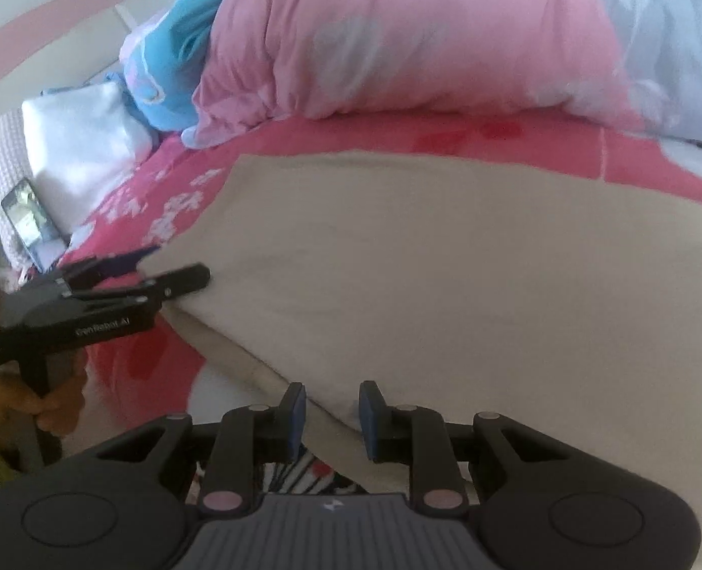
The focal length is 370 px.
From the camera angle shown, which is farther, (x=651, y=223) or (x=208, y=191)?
(x=208, y=191)

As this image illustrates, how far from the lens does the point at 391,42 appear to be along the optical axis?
0.996 feet

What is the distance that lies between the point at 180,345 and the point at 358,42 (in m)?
0.322

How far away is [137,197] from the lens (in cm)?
50.7

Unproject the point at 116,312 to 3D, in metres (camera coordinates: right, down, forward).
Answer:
(-0.143, 0.015, 0.198)

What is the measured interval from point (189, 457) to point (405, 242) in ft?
0.629

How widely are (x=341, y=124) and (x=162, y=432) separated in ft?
1.413

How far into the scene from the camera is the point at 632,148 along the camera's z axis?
26.8 cm

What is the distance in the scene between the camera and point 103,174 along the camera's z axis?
0.582 m

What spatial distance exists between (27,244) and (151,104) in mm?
335

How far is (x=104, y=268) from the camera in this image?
27.7 centimetres

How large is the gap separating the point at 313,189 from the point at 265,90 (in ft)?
0.851

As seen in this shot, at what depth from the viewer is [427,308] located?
8.02 inches

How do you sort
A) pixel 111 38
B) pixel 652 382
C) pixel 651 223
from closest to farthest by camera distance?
pixel 652 382
pixel 651 223
pixel 111 38

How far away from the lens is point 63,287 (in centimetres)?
22.3

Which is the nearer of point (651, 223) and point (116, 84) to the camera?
point (651, 223)

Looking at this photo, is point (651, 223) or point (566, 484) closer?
point (566, 484)

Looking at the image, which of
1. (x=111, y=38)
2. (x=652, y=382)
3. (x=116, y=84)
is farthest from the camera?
(x=111, y=38)

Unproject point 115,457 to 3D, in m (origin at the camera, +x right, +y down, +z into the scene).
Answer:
(-0.051, 0.037, 0.064)

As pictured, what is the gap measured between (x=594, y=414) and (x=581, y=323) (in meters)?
0.050

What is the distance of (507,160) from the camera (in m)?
0.308

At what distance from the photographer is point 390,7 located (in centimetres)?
27.5

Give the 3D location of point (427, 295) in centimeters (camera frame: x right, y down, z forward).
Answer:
(4.3, 0.6, 20.9)
